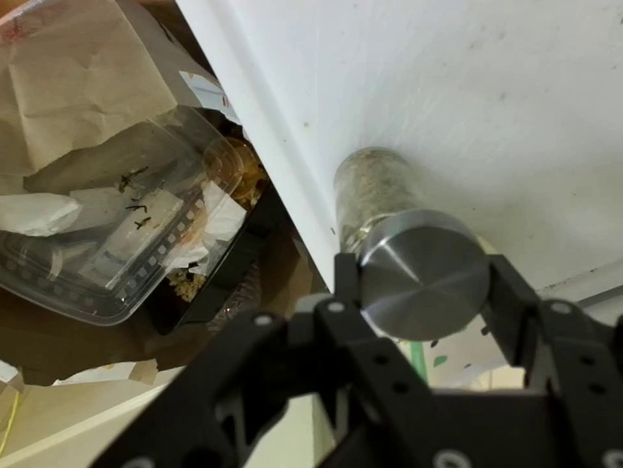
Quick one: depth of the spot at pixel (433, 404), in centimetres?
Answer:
Approx. 8.1 cm
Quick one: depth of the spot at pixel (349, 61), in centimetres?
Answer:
Approx. 22.3 cm
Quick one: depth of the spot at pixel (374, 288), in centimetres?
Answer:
Approx. 15.2 cm
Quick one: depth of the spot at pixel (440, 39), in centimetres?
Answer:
Approx. 21.9 cm
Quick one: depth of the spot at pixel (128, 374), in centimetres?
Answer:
Approx. 45.5 cm
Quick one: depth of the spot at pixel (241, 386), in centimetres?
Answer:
Approx. 9.7 cm
